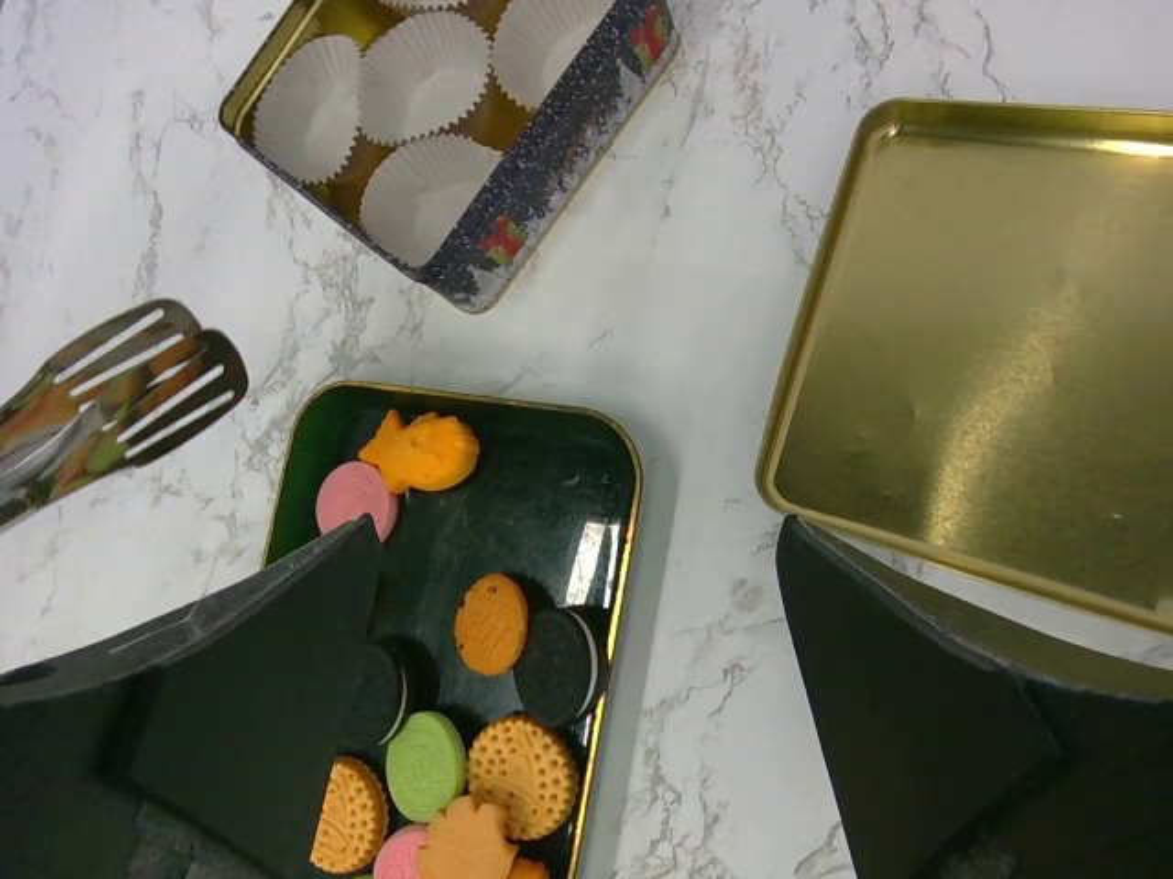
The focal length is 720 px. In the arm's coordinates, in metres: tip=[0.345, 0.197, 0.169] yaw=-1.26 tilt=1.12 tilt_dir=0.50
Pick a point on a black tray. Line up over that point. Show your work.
Black tray: at (552, 497)
Spot straight below the gripper: (713, 570)
Error right in the picture ≈ -0.069 m
Error up in the picture ≈ 0.034 m
Picture right, in the arm's axes = (cos(yaw), sin(yaw)) = (cos(-1.26), sin(-1.26)) = (0.306, -0.952)
Picture up, in the arm's axes = (-sin(yaw), cos(yaw)) = (0.952, 0.306)
Move = error right * picture right + error up * picture up = -0.069 * (0.306, -0.952) + 0.034 * (0.952, 0.306) = (0.011, 0.076) m
New position = tip + move = (0.345, 0.197) + (0.011, 0.076) = (0.356, 0.273) m
Distance to move = sqrt(0.011^2 + 0.076^2) = 0.077 m
Lined up already (within 0.02 m)? 0.077 >= 0.02, so no
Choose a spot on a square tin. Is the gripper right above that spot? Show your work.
Square tin: at (534, 209)
Spot straight below the gripper: (713, 570)
Error right in the picture ≈ -0.068 m
Error up in the picture ≈ 0.161 m
Picture right, in the arm's axes = (cos(yaw), sin(yaw)) = (cos(-1.26), sin(-1.26)) = (0.306, -0.952)
Picture up, in the arm's axes = (-sin(yaw), cos(yaw)) = (0.952, 0.306)
Move = error right * picture right + error up * picture up = -0.068 * (0.306, -0.952) + 0.161 * (0.952, 0.306) = (0.132, 0.114) m
New position = tip + move = (0.345, 0.197) + (0.132, 0.114) = (0.477, 0.311) m
Distance to move = sqrt(0.132^2 + 0.114^2) = 0.174 m
Lined up (within 0.02 m)? 0.174 >= 0.02, so no
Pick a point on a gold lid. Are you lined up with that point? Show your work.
Gold lid: at (990, 350)
Spot straight below the gripper: (713, 570)
Error right in the picture ≈ 0.109 m
Error up in the picture ≈ 0.078 m
Picture right, in the arm's axes = (cos(yaw), sin(yaw)) = (cos(-1.26), sin(-1.26)) = (0.306, -0.952)
Picture up, in the arm's axes = (-sin(yaw), cos(yaw)) = (0.952, 0.306)
Move = error right * picture right + error up * picture up = 0.109 * (0.306, -0.952) + 0.078 * (0.952, 0.306) = (0.108, -0.080) m
New position = tip + move = (0.345, 0.197) + (0.108, -0.080) = (0.453, 0.117) m
Distance to move = sqrt(0.108^2 + (-0.080)^2) = 0.134 m
Lined up (within 0.02 m)? 0.134 >= 0.02, so no
